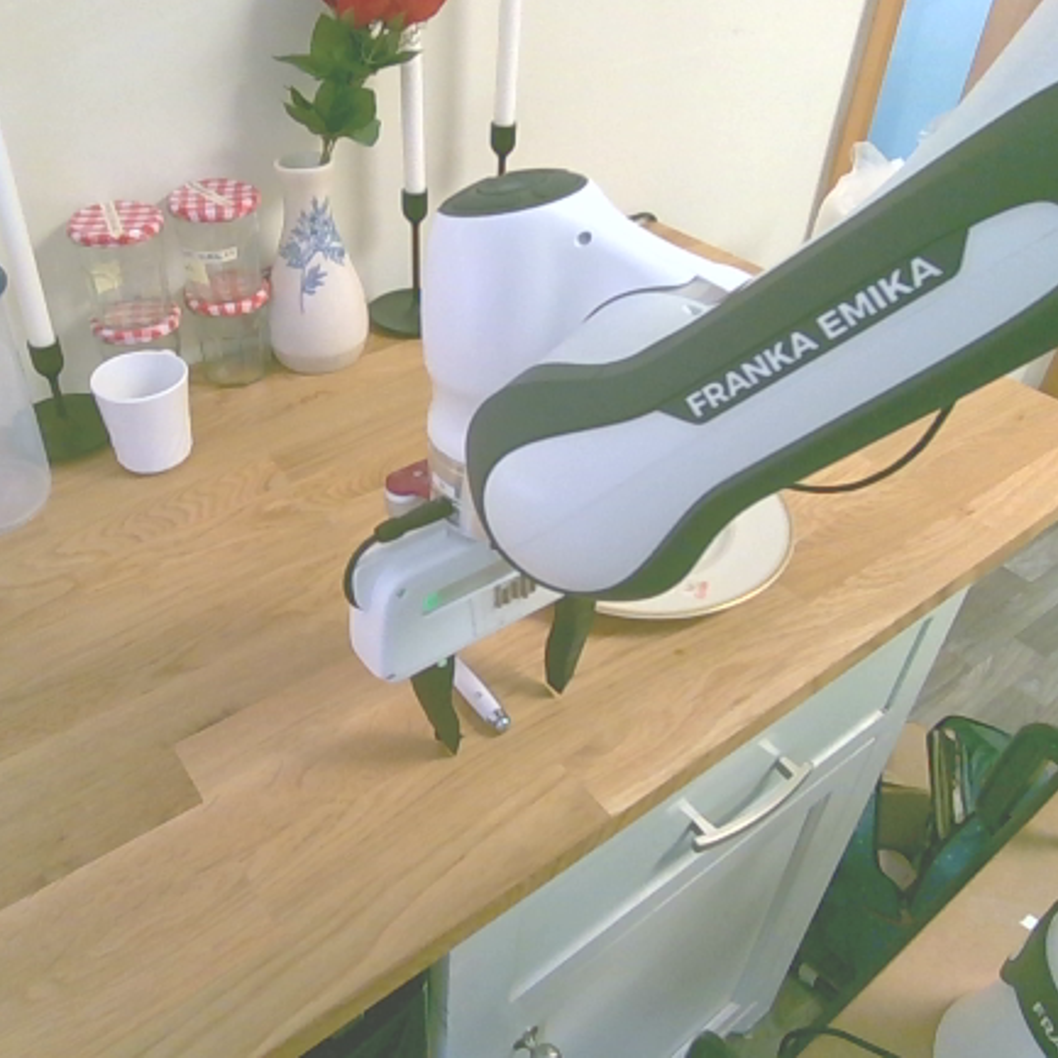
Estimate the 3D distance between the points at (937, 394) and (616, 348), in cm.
11.3
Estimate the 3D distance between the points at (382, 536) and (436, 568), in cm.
3.5
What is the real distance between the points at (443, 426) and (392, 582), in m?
0.084
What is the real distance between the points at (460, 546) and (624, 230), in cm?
18.2
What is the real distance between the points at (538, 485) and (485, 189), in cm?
16.4
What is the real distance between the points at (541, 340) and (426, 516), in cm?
11.7
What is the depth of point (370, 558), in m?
0.492
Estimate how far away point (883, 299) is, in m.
0.276
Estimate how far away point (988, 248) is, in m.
0.260
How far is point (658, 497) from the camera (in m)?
0.331
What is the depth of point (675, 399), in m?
0.316
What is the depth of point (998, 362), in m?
0.273
